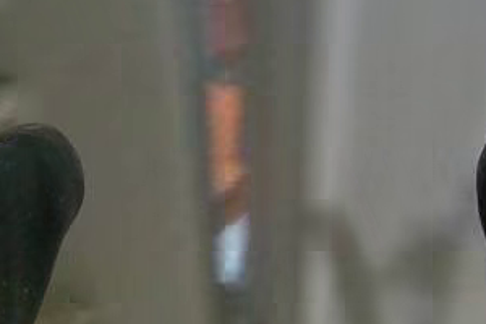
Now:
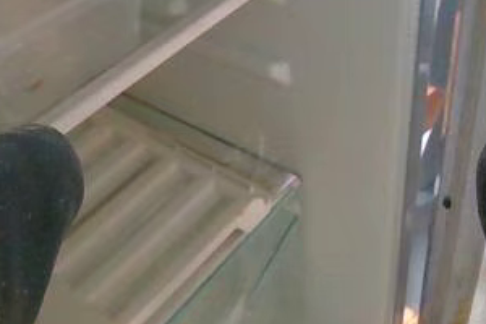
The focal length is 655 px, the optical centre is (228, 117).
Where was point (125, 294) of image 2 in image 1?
out of view
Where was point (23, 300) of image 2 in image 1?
on the gripper
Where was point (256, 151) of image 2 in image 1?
hidden
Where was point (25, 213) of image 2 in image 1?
on the gripper
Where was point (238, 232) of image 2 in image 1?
out of view
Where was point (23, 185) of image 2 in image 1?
on the gripper
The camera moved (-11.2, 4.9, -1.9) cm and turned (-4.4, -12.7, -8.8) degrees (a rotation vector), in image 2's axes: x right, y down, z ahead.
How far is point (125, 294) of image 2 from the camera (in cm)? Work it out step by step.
Same point in image 1: out of view, so can't triangulate
Estimated depth ~ 41.6 cm
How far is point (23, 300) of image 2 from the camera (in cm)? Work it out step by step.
Same point in image 1: it moves with the camera, so can't triangulate
Estimated depth ~ 8.5 cm
